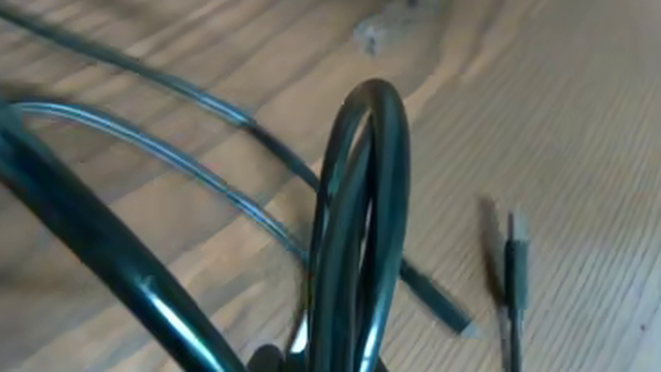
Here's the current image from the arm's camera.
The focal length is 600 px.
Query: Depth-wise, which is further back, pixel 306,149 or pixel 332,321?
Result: pixel 306,149
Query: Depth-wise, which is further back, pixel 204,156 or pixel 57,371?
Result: pixel 204,156
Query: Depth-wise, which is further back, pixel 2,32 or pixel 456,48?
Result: pixel 456,48
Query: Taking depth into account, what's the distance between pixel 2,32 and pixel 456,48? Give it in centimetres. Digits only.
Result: 19.2
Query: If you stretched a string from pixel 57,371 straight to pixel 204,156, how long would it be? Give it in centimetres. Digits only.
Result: 7.7
